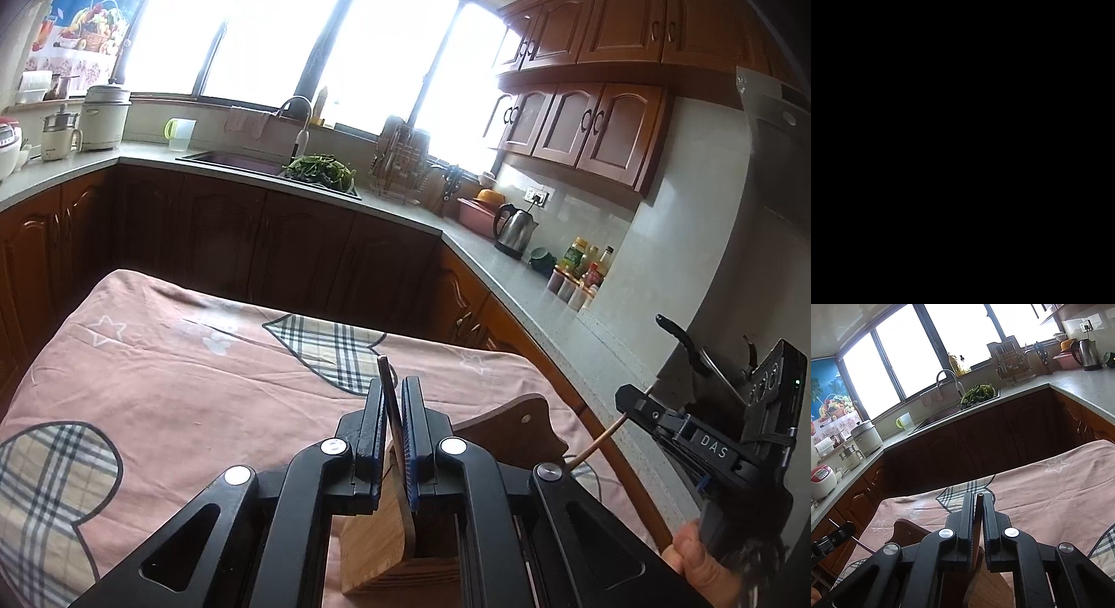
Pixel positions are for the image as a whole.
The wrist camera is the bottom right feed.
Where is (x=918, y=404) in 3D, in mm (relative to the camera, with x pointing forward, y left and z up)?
(1811, 477, 542)

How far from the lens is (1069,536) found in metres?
0.234

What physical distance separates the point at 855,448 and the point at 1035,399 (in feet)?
5.120

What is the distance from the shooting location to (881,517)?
553 mm

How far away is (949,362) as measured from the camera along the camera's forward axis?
5.212 ft

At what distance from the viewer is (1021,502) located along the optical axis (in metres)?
0.360

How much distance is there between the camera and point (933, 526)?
0.416m

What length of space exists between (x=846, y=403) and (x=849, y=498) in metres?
1.522

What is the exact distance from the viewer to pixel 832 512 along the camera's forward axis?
87.9 centimetres

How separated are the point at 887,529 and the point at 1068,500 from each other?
497mm

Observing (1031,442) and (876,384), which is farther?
(876,384)

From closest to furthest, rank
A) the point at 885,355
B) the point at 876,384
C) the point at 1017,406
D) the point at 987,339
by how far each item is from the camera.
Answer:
the point at 1017,406 < the point at 987,339 < the point at 885,355 < the point at 876,384

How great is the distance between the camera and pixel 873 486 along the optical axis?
1.277 meters

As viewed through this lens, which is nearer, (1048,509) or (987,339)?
(1048,509)

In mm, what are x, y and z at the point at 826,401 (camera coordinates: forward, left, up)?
(1627, 1648, 632)

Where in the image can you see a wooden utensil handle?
[979, 508]

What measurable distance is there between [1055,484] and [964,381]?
147.2 centimetres

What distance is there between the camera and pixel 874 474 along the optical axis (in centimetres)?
132.6
